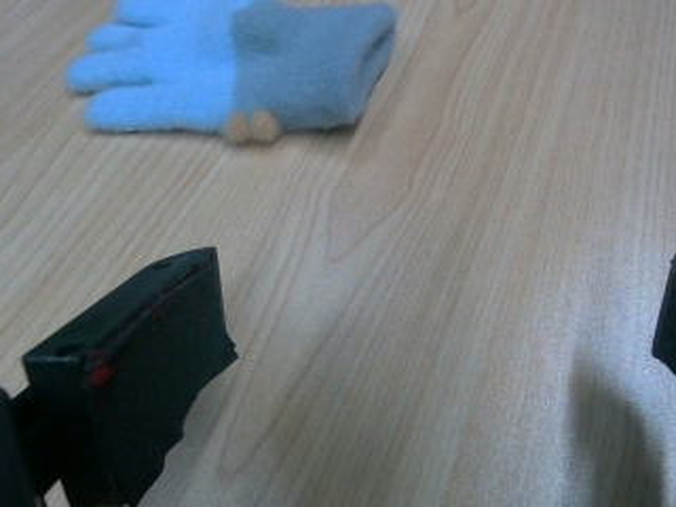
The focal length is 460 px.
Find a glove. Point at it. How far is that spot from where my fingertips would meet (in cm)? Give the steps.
Where the fingertips would meet: pixel (436, 284), depth ≈ 11.4 cm
Glove: pixel (246, 68), depth ≈ 16.2 cm
Forward = object depth − fingertip depth = 16.2 − 11.4 = 4.8 cm
Right of the fingertips ≈ -6.3 cm
Down from the fingertips ≈ -7.3 cm
Straight-line distance = √(forward² + right² + down²) = √(4.8² + (-6.3)² + (-7.3)²) = 10.8 cm
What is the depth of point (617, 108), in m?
0.156
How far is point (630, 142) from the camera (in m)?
0.147
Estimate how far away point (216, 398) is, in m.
0.112
